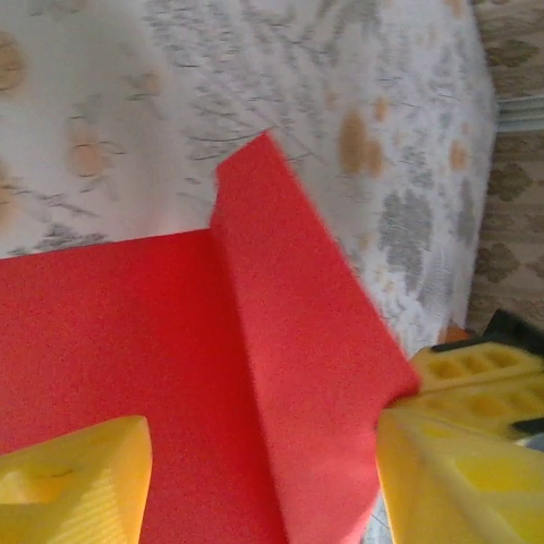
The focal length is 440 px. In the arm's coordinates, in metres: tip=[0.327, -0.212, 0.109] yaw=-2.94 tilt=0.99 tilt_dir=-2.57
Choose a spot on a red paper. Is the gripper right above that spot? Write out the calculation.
Red paper: at (99, 333)
Spot straight below the gripper: (45, 357)
Error right in the image: about 0.018 m
Error up in the image: about 0.004 m
Image right, in the arm's axes = (cos(yaw), sin(yaw)) = (cos(-2.94), sin(-2.94)) = (-0.980, -0.200)
Image up, in the arm's axes = (-sin(yaw), cos(yaw)) = (0.200, -0.980)
Move = error right * image right + error up * image up = 0.018 * (-0.980, -0.200) + 0.004 * (0.200, -0.980) = (-0.017, -0.008) m
Target = tip + move = (0.327, -0.212) + (-0.017, -0.008) = (0.310, -0.220) m
Distance to move = sqrt((-0.017)^2 + (-0.008)^2) = 0.019 m
Lined up (within 0.02 m)? 0.019 < 0.02, so yes
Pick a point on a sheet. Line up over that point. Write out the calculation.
Sheet: at (71, 124)
Spot straight below the gripper: (45, 357)
Error right in the image: about 0.018 m
Error up in the image: about 0.076 m
Image right, in the arm's axes = (cos(yaw), sin(yaw)) = (cos(-2.94), sin(-2.94)) = (-0.980, -0.200)
Image up, in the arm's axes = (-sin(yaw), cos(yaw)) = (0.200, -0.980)
Move = error right * image right + error up * image up = 0.018 * (-0.980, -0.200) + 0.076 * (0.200, -0.980) = (-0.002, -0.078) m
Target = tip + move = (0.327, -0.212) + (-0.002, -0.078) = (0.325, -0.290) m
Distance to move = sqrt((-0.002)^2 + (-0.078)^2) = 0.078 m
Lined up to begin with (within 0.02 m)? 0.078 >= 0.02, so no
